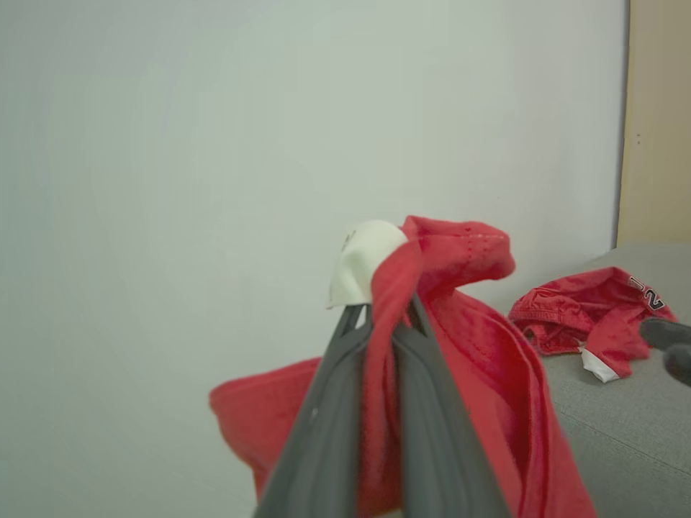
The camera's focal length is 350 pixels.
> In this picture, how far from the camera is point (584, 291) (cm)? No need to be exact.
roughly 51 cm
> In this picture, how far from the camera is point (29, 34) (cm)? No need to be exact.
roughly 36 cm
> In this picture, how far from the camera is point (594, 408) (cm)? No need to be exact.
roughly 42 cm
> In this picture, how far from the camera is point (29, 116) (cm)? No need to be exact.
roughly 37 cm
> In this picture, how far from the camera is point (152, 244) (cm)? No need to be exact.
roughly 46 cm
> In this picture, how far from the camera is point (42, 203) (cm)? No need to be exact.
roughly 40 cm
